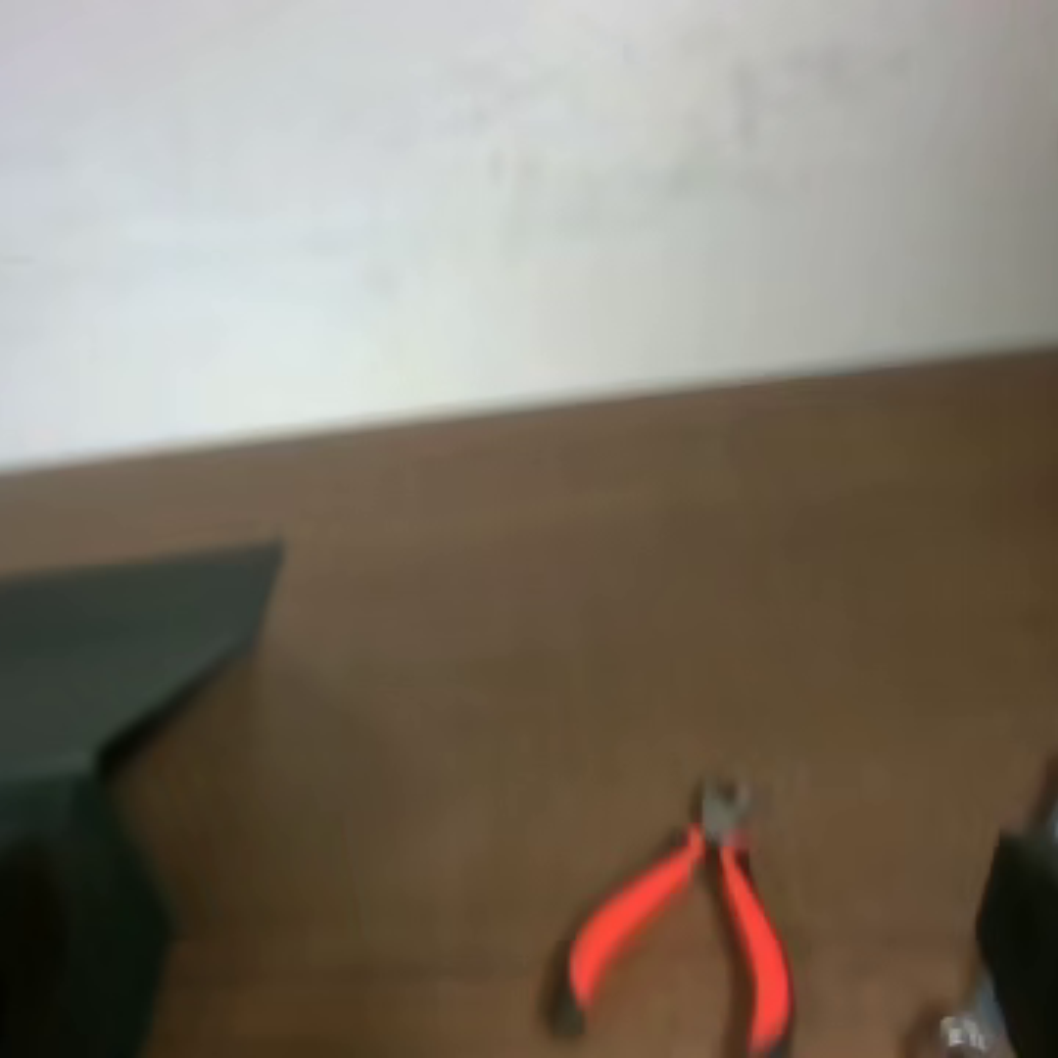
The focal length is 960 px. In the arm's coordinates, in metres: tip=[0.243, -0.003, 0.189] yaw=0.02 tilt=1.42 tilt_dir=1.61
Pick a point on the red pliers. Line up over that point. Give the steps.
Red pliers: pixel (715, 836)
Going straight down, the gripper lands: below the image
Error right in the image ~ 0.043 m
Error up in the image ~ 0.160 m
Image right, in the arm's axes = (cos(yaw), sin(yaw)) = (cos(0.02), sin(0.02)) = (1.000, 0.020)
Image up, in the arm's axes = (-sin(yaw), cos(yaw)) = (-0.020, 1.000)
Move = error right * image right + error up * image up = 0.043 * (1.000, 0.020) + 0.160 * (-0.020, 1.000) = (0.040, 0.161) m
Goal = tip + move = (0.243, -0.003) + (0.040, 0.161) = (0.283, 0.158) m
Length of the move = sqrt(0.040**2 + 0.161**2) = 0.166 m
Lined up already (within 0.02 m)? 0.166 >= 0.02, so no
